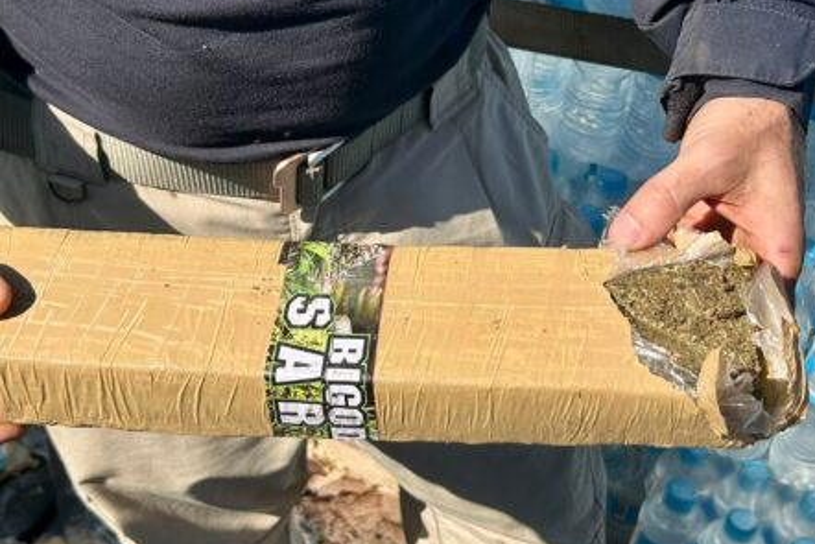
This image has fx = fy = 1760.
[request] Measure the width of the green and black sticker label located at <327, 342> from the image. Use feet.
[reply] 0.2 ft
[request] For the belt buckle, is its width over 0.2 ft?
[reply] no
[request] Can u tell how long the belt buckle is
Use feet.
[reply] 0.2 ft
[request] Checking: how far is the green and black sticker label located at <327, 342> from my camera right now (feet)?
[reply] 3.7 ft
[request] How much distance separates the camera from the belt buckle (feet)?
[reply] 4.3 ft
